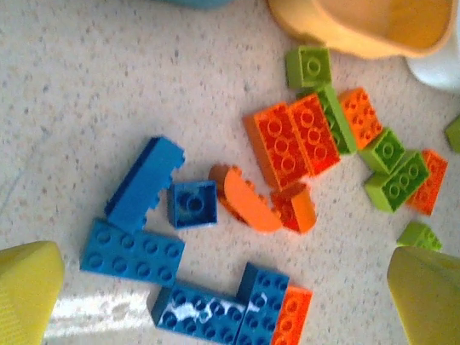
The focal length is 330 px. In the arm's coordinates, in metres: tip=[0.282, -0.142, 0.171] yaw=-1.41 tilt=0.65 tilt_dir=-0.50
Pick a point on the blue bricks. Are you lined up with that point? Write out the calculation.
Blue bricks: at (130, 252)
Going straight down, the gripper lands at: (139, 199)
Error right in the picture ≈ -0.004 m
Error up in the picture ≈ -0.037 m
Picture right, in the arm's axes = (cos(yaw), sin(yaw)) = (cos(-1.41), sin(-1.41)) = (0.160, -0.987)
Picture up, in the arm's axes = (-sin(yaw), cos(yaw)) = (0.987, 0.160)
Move = error right · picture right + error up · picture up = -0.004 · (0.160, -0.987) + (-0.037) · (0.987, 0.160) = (-0.037, -0.002) m
New position = tip + move = (0.282, -0.142) + (-0.037, -0.002) = (0.245, -0.144) m
Distance to move = √((-0.037)² + (-0.002)²) = 0.037 m
Lined up (within 0.02 m)? 0.037 ≥ 0.02, so no
